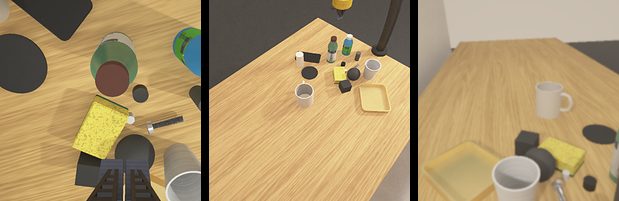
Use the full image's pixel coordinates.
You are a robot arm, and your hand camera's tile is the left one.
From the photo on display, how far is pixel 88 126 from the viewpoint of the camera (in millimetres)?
352

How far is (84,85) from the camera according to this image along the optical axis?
1.183ft

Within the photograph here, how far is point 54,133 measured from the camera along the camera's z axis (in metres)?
0.401

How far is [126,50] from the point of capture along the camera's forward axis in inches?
8.79

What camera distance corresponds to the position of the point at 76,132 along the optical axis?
0.397 metres

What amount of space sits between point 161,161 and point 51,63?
25.8 centimetres

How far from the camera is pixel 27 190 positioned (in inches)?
18.03

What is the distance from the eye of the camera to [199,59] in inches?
9.09

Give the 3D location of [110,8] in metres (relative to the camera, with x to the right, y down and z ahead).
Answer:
(0.014, -0.128, 0.312)

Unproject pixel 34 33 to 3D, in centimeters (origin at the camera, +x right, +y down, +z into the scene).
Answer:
(-9.3, -9.6, 33.6)

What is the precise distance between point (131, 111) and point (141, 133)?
47 millimetres

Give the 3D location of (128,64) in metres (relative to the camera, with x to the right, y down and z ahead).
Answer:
(0.026, -0.035, 0.213)

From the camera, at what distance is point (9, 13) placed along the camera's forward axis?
1.079 feet

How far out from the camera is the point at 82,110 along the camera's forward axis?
0.378 metres
